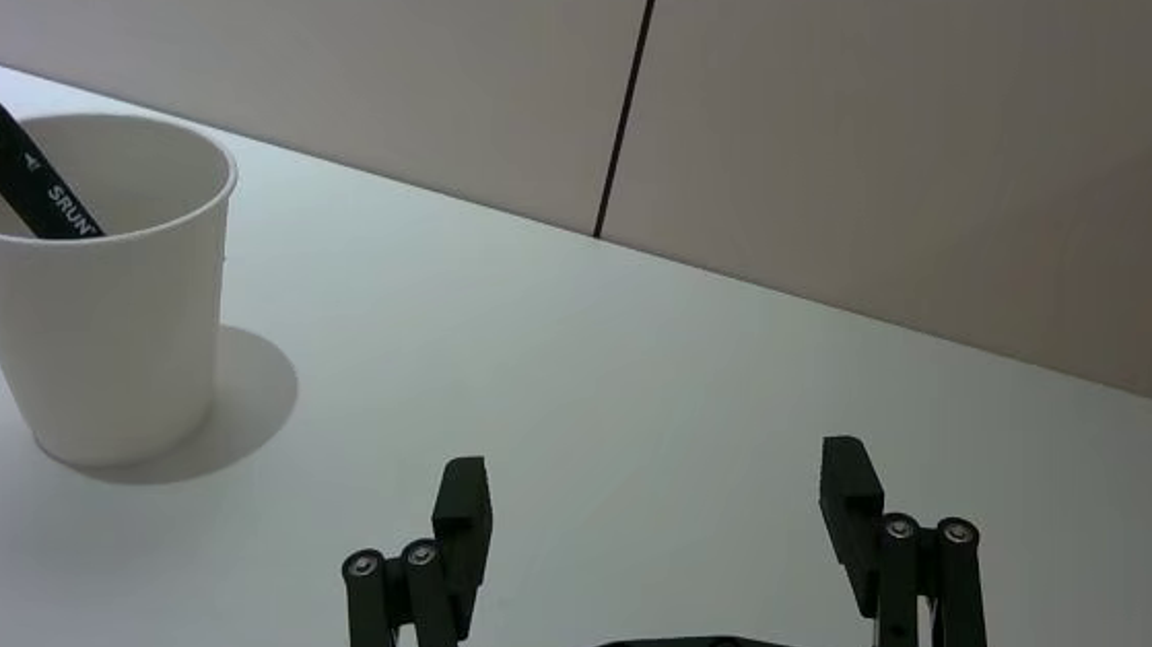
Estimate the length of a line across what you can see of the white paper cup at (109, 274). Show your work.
Actual span ≈ 13.0 cm
Endpoints: (109, 116), (109, 464)
Span in pixels = 464 − 116 = 348 px
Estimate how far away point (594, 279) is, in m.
0.483
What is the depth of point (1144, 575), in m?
0.385
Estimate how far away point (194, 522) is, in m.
0.303
